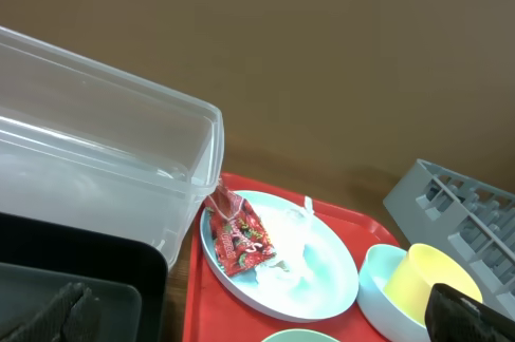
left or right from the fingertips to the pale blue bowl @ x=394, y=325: right
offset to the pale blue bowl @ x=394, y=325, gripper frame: right: 5.0 in, down: 7.9 in, forward: 6.5 in
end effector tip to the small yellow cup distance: 11.9 in
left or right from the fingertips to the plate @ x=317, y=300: right
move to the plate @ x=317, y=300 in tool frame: right: 2.2 in, down: 7.5 in, forward: 7.4 in
